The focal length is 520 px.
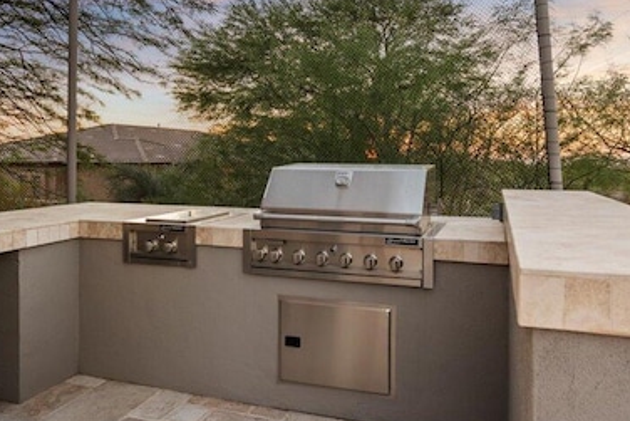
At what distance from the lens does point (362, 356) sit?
250 cm

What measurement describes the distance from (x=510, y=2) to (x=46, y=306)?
11.4ft

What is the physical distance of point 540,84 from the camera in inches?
135

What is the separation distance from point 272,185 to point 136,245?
842mm

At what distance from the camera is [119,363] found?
3.05m

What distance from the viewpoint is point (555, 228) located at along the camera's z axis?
1.53 meters

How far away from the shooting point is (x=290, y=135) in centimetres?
414

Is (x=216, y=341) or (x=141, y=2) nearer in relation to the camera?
(x=216, y=341)

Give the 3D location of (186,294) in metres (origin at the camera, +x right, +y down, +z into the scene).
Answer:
(-0.67, 0.43, 2.85)

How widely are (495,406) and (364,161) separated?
78.6 inches

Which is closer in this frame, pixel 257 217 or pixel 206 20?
pixel 257 217

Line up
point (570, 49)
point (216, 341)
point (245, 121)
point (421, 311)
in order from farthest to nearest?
1. point (245, 121)
2. point (570, 49)
3. point (216, 341)
4. point (421, 311)

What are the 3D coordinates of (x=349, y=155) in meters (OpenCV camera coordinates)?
(0.26, -0.42, 3.88)

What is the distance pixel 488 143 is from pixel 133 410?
2.77 metres

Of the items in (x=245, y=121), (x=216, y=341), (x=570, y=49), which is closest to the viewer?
(x=216, y=341)

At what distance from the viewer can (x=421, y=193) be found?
2.37 metres

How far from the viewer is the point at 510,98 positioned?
3622mm

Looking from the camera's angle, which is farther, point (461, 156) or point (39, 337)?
point (461, 156)

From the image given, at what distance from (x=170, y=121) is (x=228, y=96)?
63 centimetres

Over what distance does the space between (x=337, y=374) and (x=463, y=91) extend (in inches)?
87.7

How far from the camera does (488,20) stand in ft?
11.9

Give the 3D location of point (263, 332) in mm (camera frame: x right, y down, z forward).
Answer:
(-250, 605, 2694)

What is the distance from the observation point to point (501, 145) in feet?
12.0
